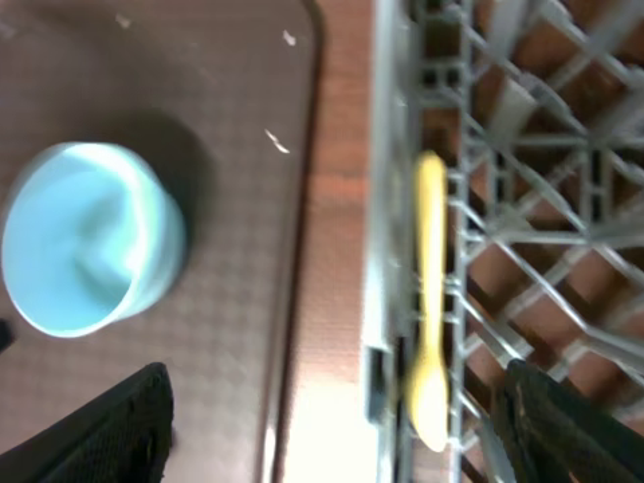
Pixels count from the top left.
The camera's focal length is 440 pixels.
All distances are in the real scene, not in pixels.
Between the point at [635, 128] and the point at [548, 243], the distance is 75mm.
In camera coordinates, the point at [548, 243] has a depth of 245mm.
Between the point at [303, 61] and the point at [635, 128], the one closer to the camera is the point at [635, 128].
